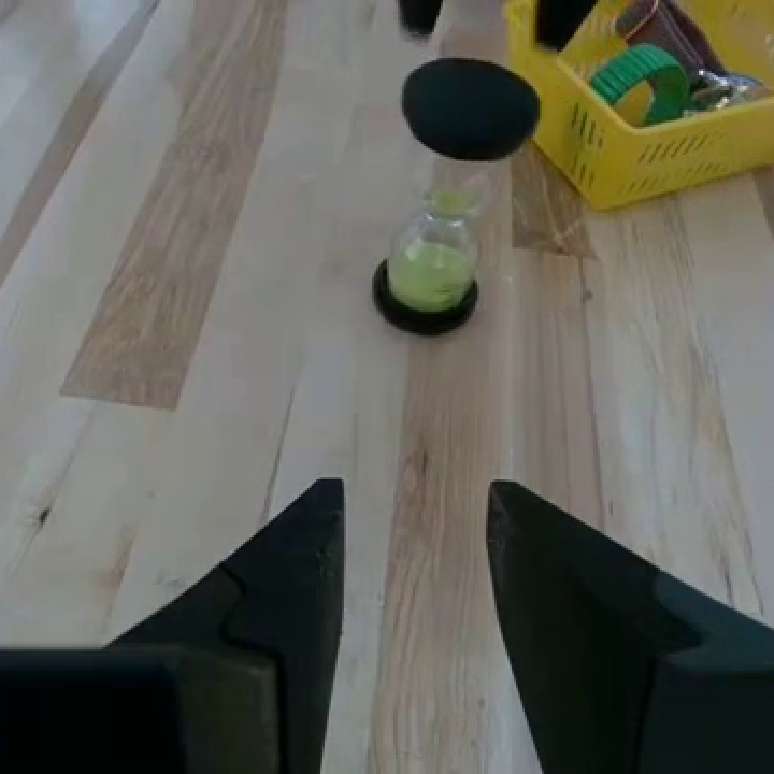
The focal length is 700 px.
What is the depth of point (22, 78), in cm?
38.3
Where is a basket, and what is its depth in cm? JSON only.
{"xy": [624, 162], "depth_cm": 31.4}
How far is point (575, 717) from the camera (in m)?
0.074
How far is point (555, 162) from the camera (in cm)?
36.3
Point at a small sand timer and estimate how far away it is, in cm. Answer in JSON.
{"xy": [471, 108], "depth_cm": 22.4}
